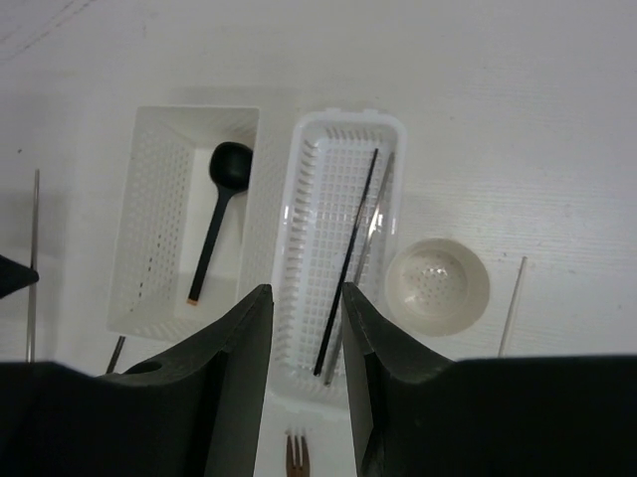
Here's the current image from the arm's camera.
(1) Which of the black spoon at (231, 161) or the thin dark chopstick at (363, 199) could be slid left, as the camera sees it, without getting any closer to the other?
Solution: The black spoon.
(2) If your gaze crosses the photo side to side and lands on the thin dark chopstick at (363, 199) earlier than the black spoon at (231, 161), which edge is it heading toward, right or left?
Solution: Left.
